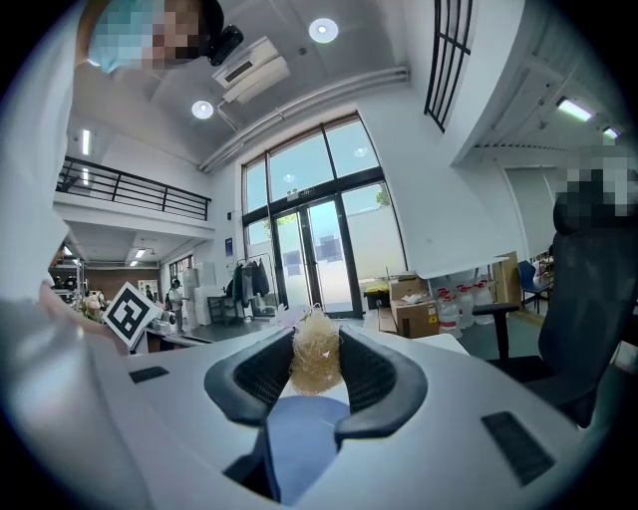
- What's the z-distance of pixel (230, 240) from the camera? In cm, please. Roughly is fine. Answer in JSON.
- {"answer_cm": 340}
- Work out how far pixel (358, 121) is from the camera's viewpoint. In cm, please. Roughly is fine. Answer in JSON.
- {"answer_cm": 270}
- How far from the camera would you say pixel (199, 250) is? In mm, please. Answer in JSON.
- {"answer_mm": 3971}
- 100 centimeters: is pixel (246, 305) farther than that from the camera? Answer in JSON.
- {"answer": true}
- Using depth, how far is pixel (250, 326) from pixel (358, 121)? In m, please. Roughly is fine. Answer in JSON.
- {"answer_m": 5.08}
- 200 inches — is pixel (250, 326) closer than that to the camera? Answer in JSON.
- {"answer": true}
